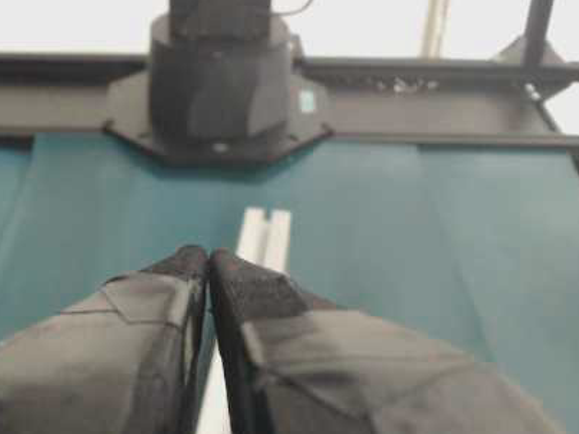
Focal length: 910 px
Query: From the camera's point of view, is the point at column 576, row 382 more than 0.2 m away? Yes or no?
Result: Yes.
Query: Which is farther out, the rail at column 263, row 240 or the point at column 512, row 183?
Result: The point at column 512, row 183.
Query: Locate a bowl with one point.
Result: Bowl not visible.
